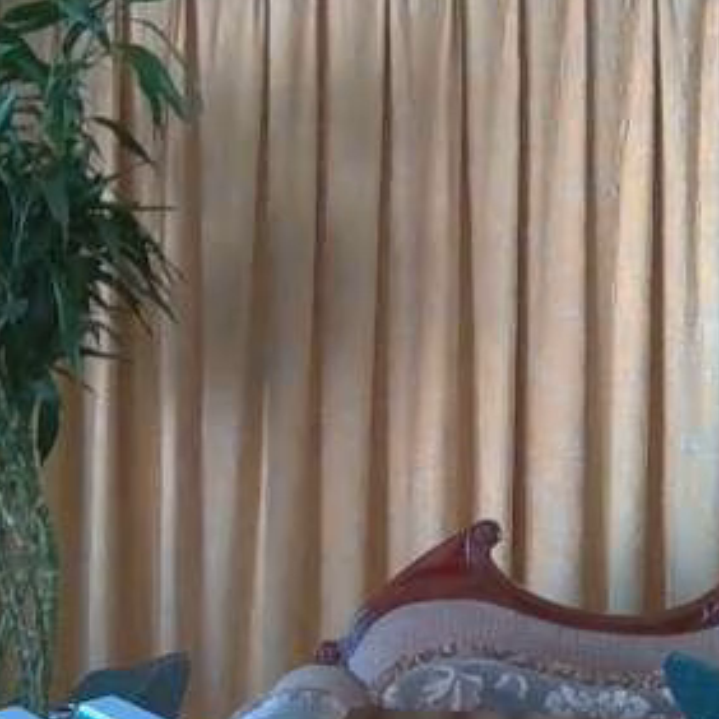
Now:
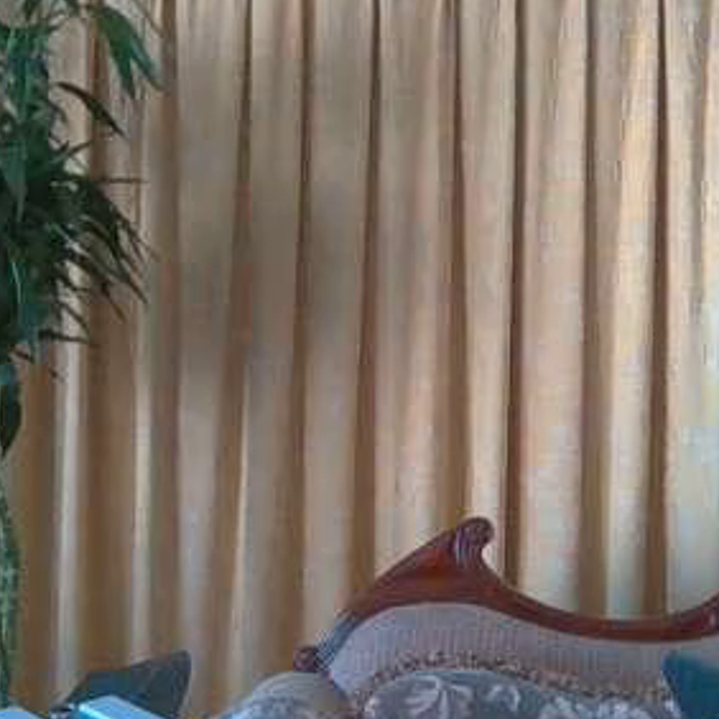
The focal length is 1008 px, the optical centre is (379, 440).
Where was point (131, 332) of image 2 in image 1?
[158, 348]
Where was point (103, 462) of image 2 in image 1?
[130, 470]
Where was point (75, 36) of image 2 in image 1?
[105, 73]
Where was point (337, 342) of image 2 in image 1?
[352, 356]
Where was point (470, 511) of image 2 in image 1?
[479, 513]
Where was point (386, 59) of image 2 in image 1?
[396, 88]
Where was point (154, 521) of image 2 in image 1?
[179, 525]
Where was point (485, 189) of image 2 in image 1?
[491, 211]
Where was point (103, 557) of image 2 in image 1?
[131, 559]
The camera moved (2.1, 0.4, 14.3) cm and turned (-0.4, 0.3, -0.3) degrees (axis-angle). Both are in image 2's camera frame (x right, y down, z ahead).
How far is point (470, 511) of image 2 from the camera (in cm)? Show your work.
Match in image 1: (479, 513)
Lens distortion: small
Corrected for the turn = (479, 513) rotated by (0.4, -0.3, 0.3) degrees = (473, 506)
Parallax in y = 506 − 511 = -5 px, too small to triangulate
Depth ≈ 245.4 cm
